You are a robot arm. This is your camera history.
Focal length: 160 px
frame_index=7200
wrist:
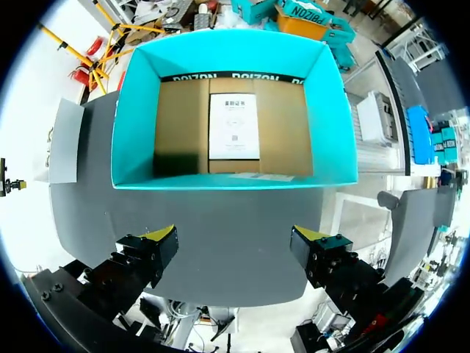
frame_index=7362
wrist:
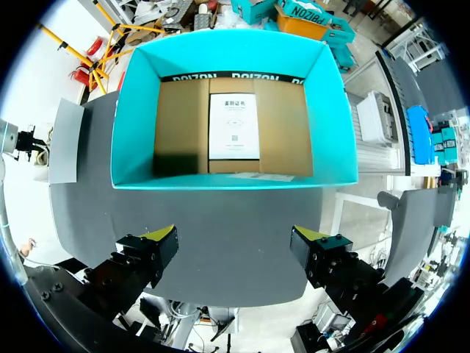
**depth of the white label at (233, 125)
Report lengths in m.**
0.345 metres

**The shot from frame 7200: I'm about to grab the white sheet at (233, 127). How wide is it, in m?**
0.112 metres

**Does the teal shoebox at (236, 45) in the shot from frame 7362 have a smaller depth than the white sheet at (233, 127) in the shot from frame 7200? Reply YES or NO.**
YES

